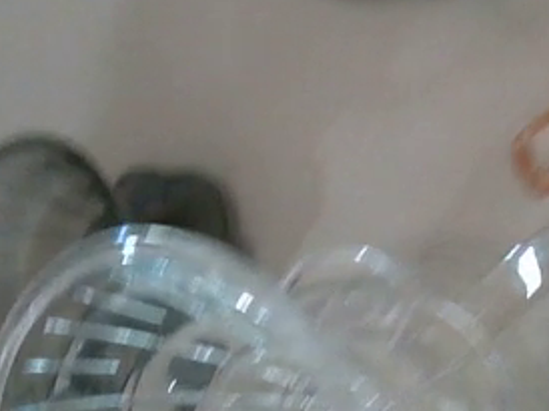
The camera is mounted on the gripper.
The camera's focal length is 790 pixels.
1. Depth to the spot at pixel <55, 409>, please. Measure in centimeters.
Approximately 18.2 centimeters
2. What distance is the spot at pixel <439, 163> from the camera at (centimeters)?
Approximately 30.2 centimeters
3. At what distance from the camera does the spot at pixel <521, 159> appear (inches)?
Approximately 11.1 inches
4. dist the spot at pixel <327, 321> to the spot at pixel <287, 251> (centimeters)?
Approximately 3.6 centimeters
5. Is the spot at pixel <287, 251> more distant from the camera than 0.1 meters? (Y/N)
Y
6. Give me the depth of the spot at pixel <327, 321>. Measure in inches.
Approximately 12.9 inches
